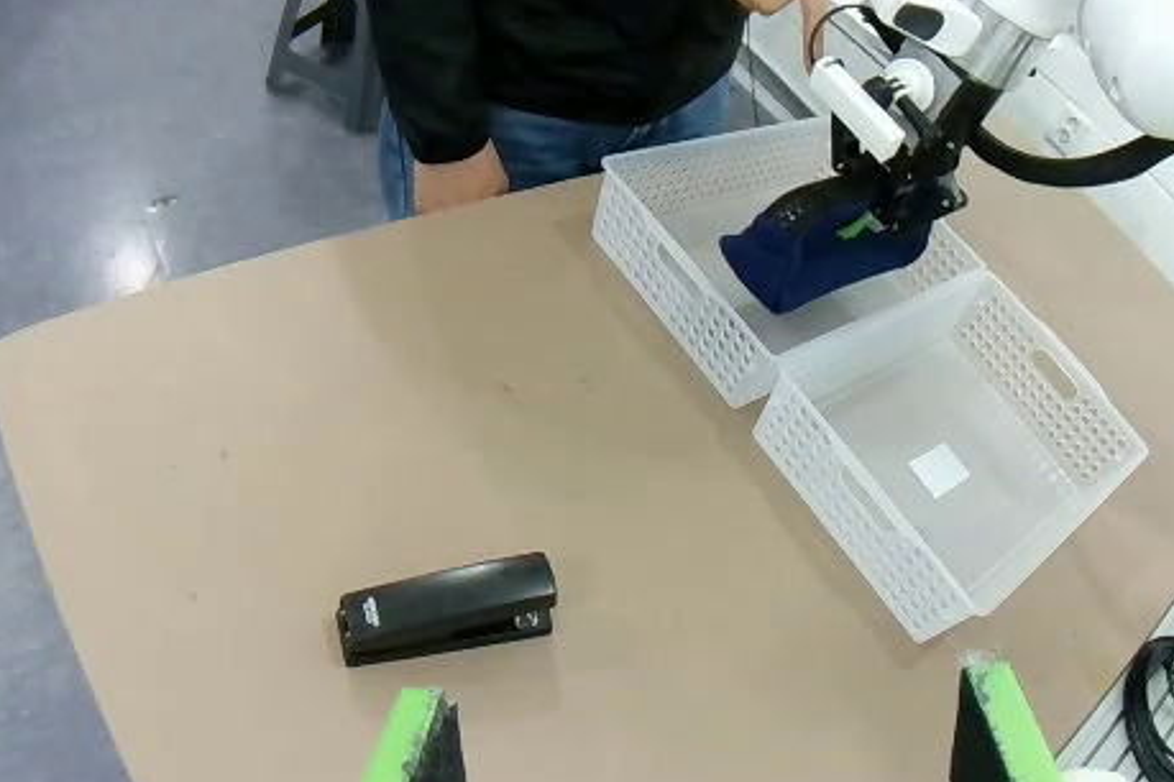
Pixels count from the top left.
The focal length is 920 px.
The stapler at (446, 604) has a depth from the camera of 46.5 cm.
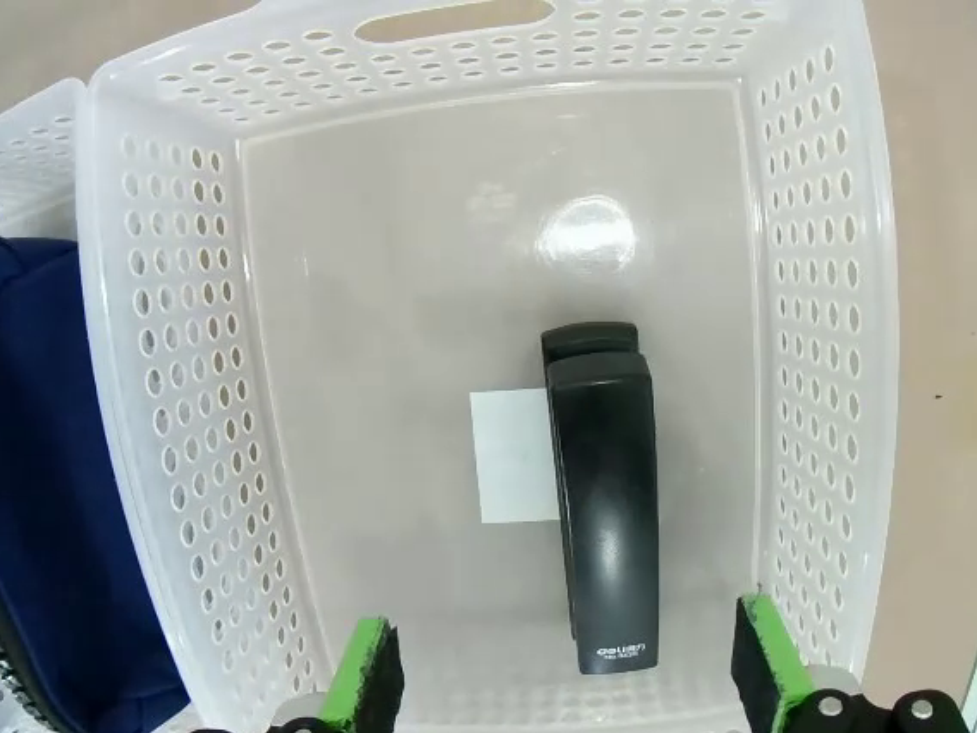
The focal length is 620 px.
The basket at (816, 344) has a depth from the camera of 18.2 cm.
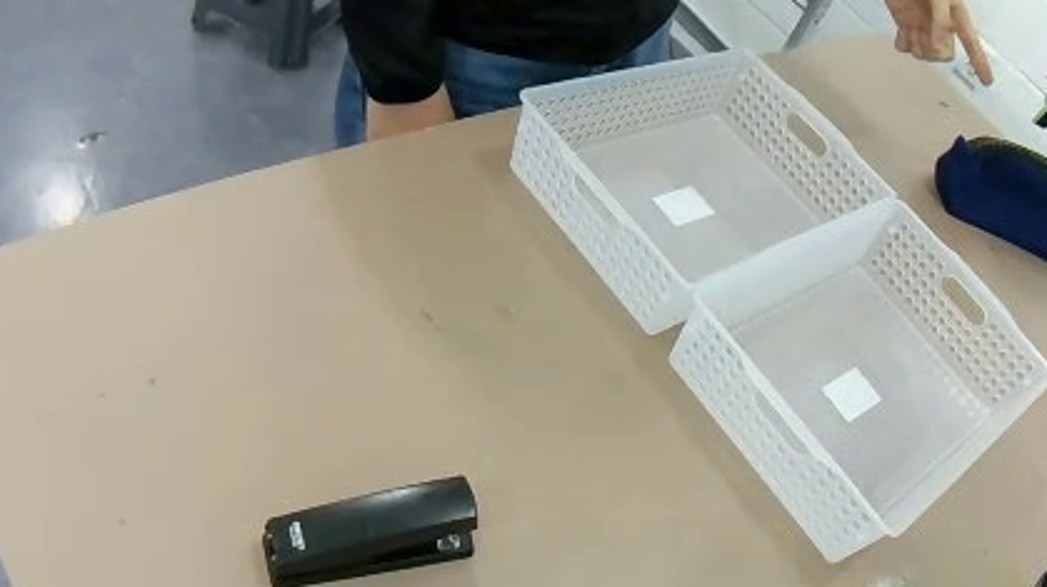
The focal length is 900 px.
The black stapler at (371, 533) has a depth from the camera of 46.4 cm.
